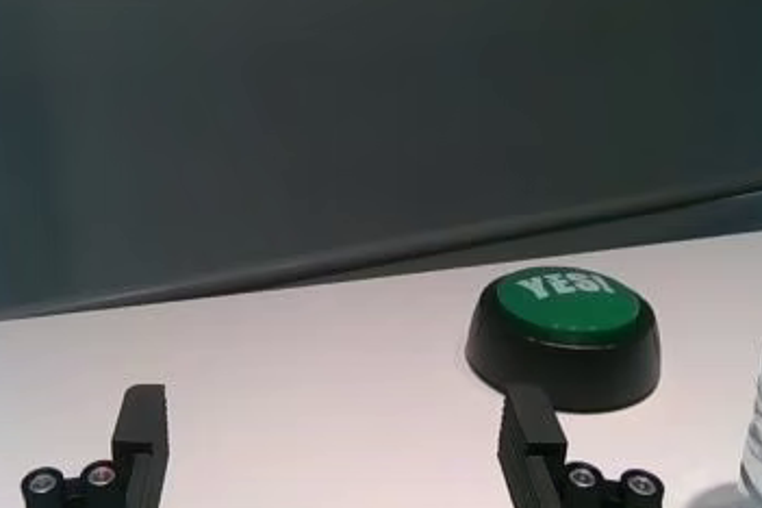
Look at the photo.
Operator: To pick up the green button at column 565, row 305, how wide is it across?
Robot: Something like 0.061 metres.
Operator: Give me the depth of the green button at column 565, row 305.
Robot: Maybe 0.374 metres.
